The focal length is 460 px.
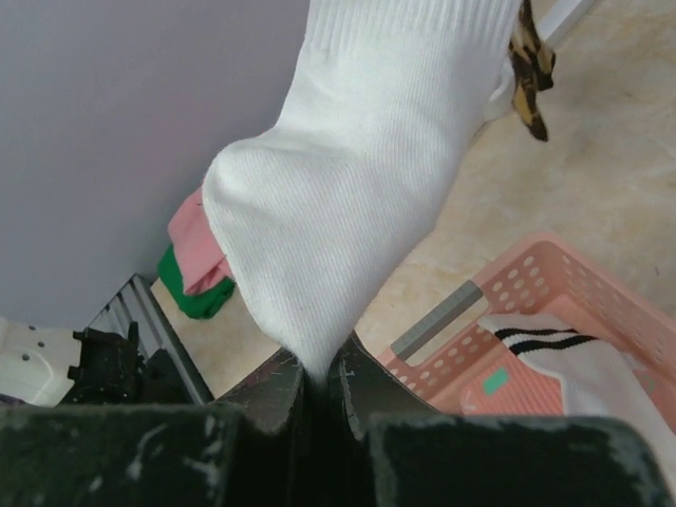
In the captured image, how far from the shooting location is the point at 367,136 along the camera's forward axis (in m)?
0.119

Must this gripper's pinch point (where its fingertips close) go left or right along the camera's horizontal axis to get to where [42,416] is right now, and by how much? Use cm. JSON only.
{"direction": "left", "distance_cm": 1.8}

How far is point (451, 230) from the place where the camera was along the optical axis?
47.8cm

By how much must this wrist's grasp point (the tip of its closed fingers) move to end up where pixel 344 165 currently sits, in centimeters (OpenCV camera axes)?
(0.6, -4.3, -3.5)

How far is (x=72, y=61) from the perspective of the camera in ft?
2.000

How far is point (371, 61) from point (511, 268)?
250mm

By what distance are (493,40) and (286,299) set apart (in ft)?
0.313

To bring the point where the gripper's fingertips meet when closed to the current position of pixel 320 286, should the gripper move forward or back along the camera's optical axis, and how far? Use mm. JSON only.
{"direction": "back", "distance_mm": 44}

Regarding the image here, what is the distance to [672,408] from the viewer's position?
0.301m

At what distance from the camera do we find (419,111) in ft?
0.397

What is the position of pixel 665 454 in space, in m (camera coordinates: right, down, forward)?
(0.193, 0.119, 0.265)

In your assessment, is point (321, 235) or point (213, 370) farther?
point (213, 370)

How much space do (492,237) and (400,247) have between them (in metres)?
0.357

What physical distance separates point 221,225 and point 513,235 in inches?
15.07

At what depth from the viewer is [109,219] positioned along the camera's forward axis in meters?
0.722

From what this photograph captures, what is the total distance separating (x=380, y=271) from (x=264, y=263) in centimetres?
2.9

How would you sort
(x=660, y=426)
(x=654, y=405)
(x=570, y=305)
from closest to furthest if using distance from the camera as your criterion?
(x=660, y=426) → (x=654, y=405) → (x=570, y=305)

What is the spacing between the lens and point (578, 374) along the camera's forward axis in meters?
0.289

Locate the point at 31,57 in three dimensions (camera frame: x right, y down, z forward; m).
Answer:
(-0.396, -0.253, 0.584)

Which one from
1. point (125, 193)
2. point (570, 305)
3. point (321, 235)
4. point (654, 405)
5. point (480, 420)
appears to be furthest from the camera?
point (125, 193)

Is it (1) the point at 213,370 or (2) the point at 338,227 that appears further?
(1) the point at 213,370

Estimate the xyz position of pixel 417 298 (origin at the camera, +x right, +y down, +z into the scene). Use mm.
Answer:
(80, 45, 458)

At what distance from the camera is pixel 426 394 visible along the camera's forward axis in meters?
0.383

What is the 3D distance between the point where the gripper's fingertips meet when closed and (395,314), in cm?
32.2

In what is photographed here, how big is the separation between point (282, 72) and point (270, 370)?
0.761 metres

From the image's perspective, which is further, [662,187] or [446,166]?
[662,187]

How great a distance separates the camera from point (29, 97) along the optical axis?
60.1 cm
